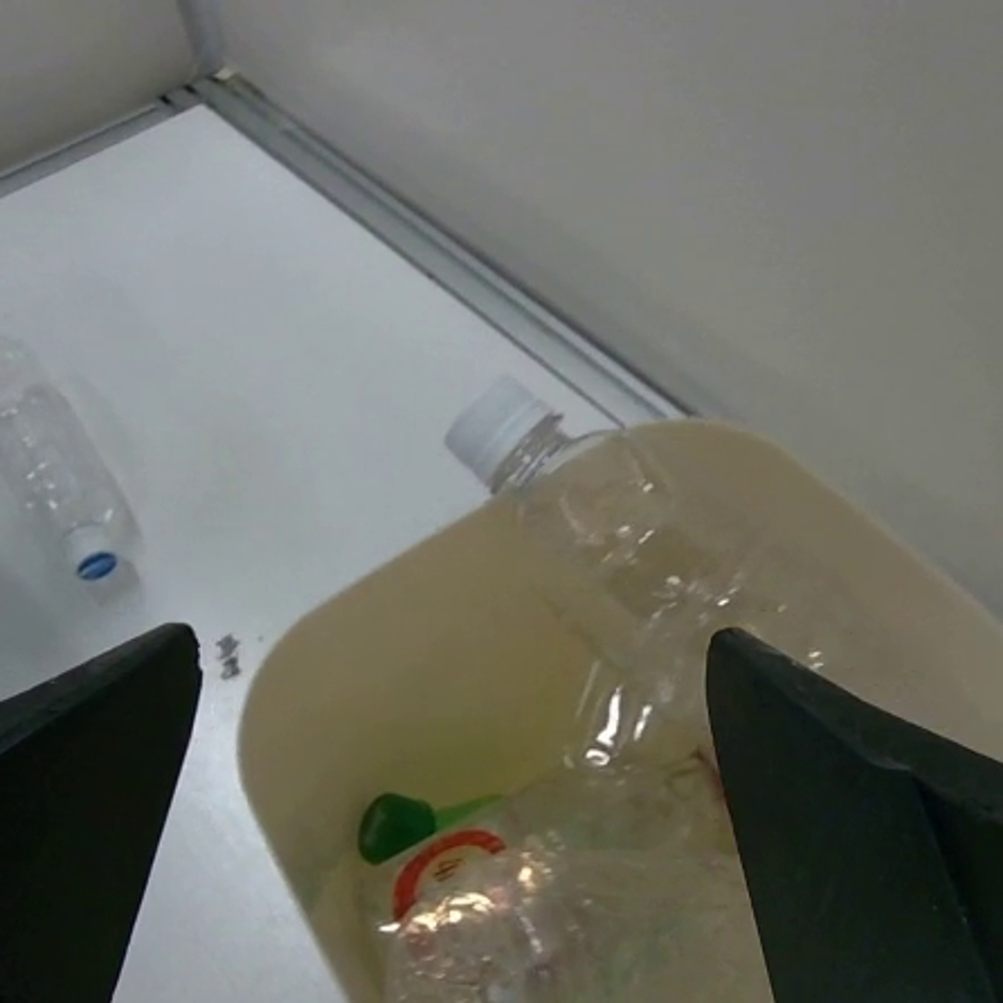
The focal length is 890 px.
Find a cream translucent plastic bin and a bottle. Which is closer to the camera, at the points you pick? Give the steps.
Cream translucent plastic bin: pixel (430, 684), depth ≈ 32.3 cm
Bottle: pixel (50, 466), depth ≈ 60.5 cm
Compare the depths: 32.3 < 60.5
Answer: cream translucent plastic bin
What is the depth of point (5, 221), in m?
0.792
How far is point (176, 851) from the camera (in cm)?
48.4
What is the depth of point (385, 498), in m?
0.613
